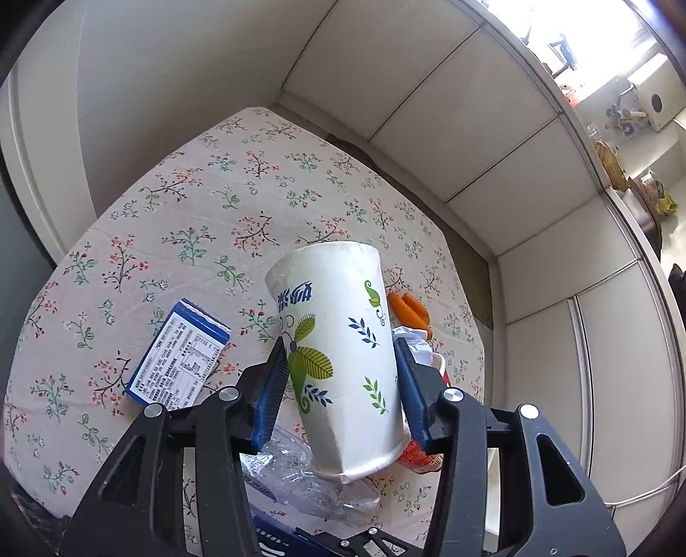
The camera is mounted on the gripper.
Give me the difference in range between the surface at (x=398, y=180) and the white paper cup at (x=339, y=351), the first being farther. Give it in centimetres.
92.5 centimetres
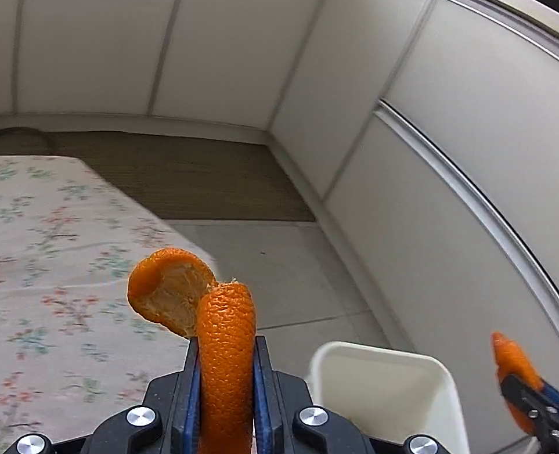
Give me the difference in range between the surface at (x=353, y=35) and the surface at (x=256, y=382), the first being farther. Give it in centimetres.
73.3 centimetres
